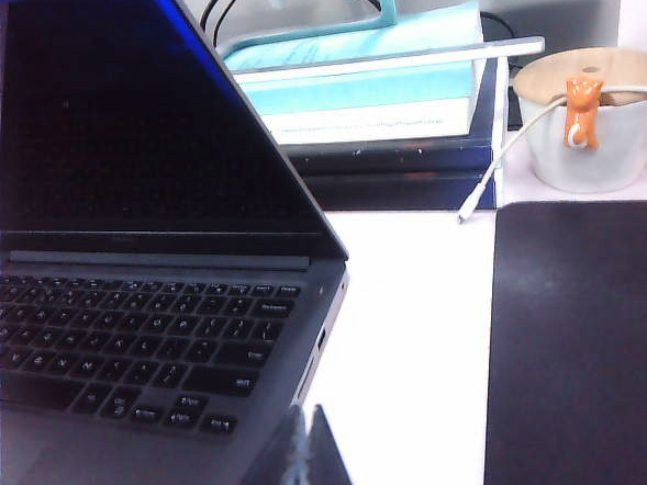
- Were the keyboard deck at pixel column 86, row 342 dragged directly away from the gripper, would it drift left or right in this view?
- left
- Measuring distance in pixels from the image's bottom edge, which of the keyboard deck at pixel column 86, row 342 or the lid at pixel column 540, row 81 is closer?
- the keyboard deck
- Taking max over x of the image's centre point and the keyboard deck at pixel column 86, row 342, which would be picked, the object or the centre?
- the centre
